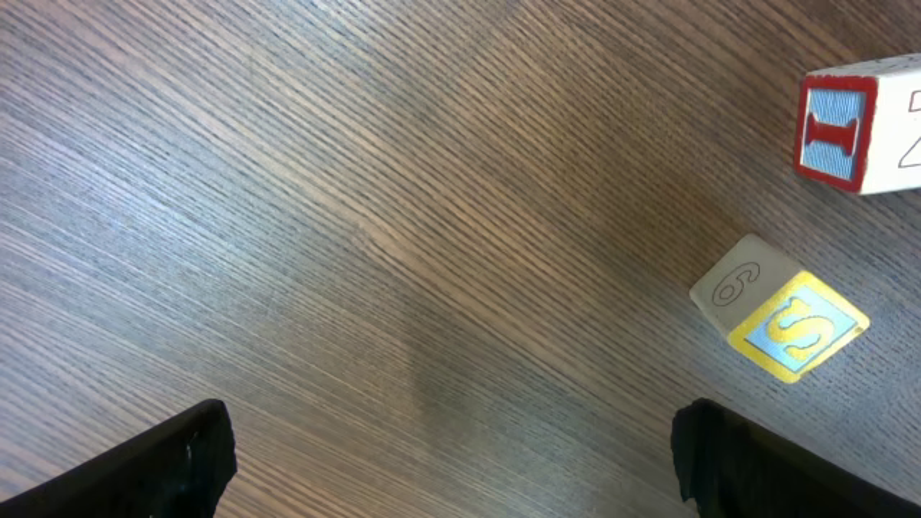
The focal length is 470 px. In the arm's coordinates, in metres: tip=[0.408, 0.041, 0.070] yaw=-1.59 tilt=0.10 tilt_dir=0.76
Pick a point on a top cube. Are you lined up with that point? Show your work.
Top cube: pixel (858, 127)
Where the gripper would land: (474, 269)
Gap right in the image: about 0.098 m
Gap up in the image: about 0.055 m
Image right, in the arm's axes = (cos(yaw), sin(yaw)) = (cos(-1.59), sin(-1.59)) = (-0.019, -1.000)
Image up, in the arm's axes = (-sin(yaw), cos(yaw)) = (1.000, -0.019)
Move = gap right * image right + gap up * image up = 0.098 * (-0.019, -1.000) + 0.055 * (1.000, -0.019) = (0.053, -0.099) m
New position = tip + move = (0.408, 0.041) + (0.053, -0.099) = (0.461, -0.058) m
Length of the move = sqrt(0.053^2 + (-0.099)^2) = 0.112 m
Lined up (within 0.02 m)? 0.112 >= 0.02, so no
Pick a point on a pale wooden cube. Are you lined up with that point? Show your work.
Pale wooden cube: pixel (782, 317)
Where the gripper would land: (474, 269)
Gap right in the image: about 0.091 m
Gap up in the image: about 0.002 m
Image right, in the arm's axes = (cos(yaw), sin(yaw)) = (cos(-1.59), sin(-1.59)) = (-0.019, -1.000)
Image up, in the arm's axes = (-sin(yaw), cos(yaw)) = (1.000, -0.019)
Move = gap right * image right + gap up * image up = 0.091 * (-0.019, -1.000) + 0.002 * (1.000, -0.019) = (0.000, -0.091) m
New position = tip + move = (0.408, 0.041) + (0.000, -0.091) = (0.408, -0.050) m
Length of the move = sqrt(0.000^2 + (-0.091)^2) = 0.091 m
Lined up (within 0.02 m)? 0.091 >= 0.02, so no
